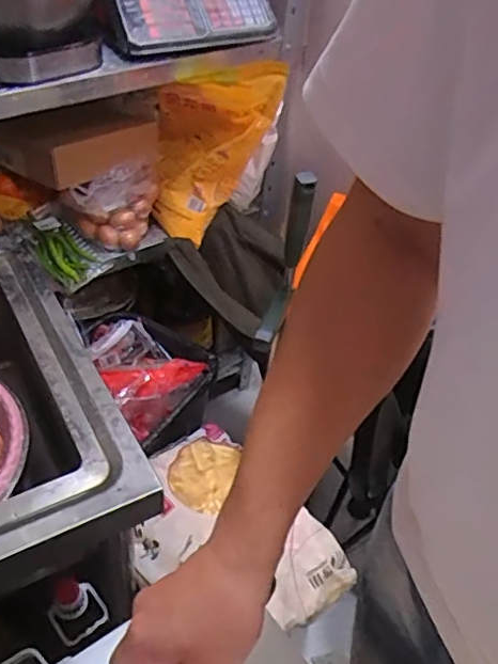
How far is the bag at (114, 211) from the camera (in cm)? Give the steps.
Endpoints: (58, 197), (156, 197)
True size ≈ 20.6 cm
Size in pixels = 156 − 58 = 98 px
Focal length ≈ 610 px
Distance = focal length × true size / size in pixels = 610 × 20.6 / 98 = 128.2 cm
